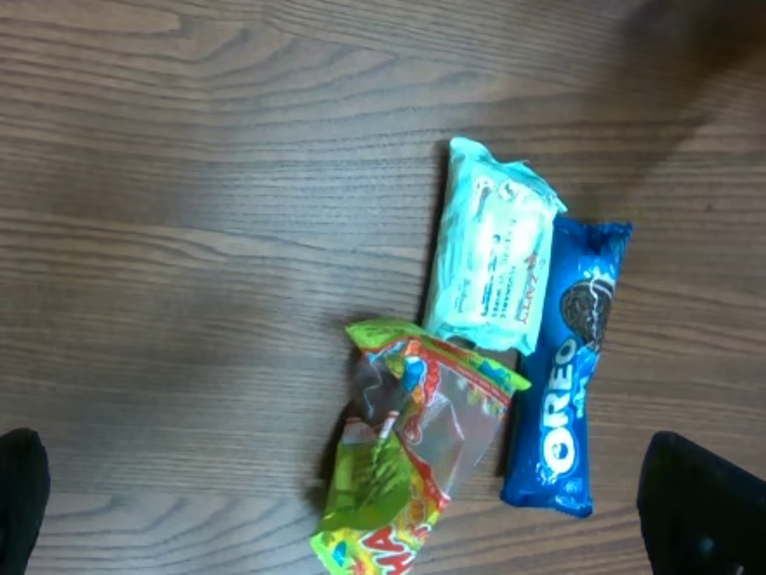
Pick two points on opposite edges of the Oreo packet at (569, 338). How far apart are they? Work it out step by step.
True size ≈ 18.0 cm
Edge pixels: (547, 505), (585, 225)
Apparent size = √((585 - 547)² + (505 - 225)²) = 283 px
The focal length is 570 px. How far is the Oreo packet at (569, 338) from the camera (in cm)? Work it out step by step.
Distance = focal length × true size / apparent size = 570 × 18.0 / 283 = 36.3 cm
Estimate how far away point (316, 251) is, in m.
0.349
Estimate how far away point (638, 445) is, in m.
0.403
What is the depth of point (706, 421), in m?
0.413
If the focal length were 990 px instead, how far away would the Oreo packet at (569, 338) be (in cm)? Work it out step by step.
Distance = focal length × true size / apparent size = 990 × 18.0 / 283 = 63.0 cm
